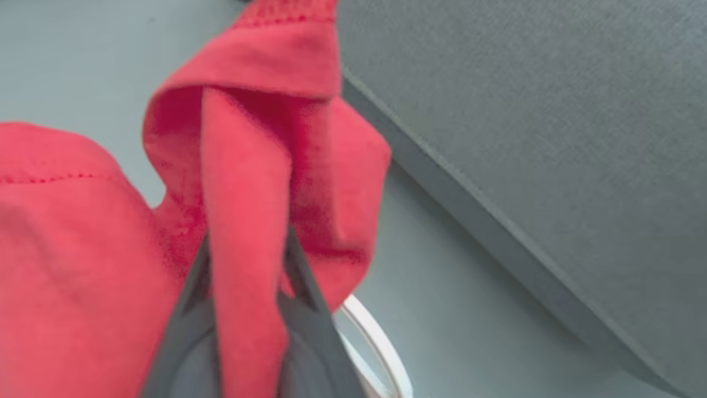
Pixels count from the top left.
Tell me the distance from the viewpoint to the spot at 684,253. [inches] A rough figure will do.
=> 13 in.
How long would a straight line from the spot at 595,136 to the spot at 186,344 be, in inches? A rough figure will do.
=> 12 in.
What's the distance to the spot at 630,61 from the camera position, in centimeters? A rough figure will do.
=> 30 cm.
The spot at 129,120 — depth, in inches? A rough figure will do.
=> 21 in.
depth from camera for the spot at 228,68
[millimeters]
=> 82 mm.
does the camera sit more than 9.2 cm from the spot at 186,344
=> No.
